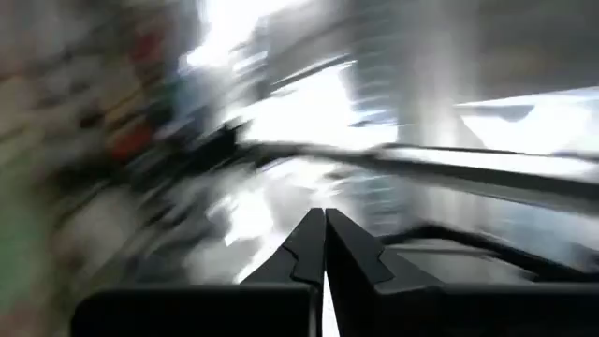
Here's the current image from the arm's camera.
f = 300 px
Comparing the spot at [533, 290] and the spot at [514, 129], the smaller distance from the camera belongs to the spot at [533, 290].
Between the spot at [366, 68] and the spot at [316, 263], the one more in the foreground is the spot at [316, 263].
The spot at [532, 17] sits 44.6 inches from the camera.
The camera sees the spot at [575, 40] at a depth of 42.1 inches.
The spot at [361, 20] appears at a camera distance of 52.3 inches.
